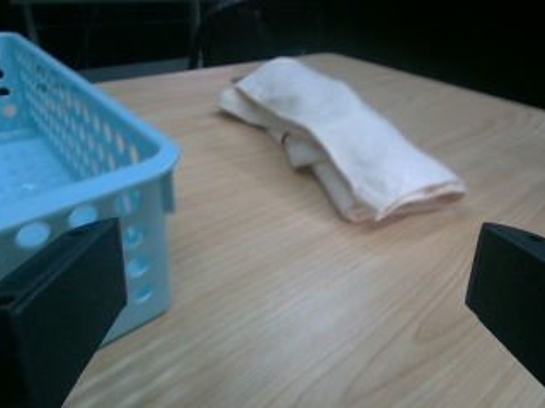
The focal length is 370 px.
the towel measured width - 6.5 centimetres
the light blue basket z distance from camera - 20.1 centimetres
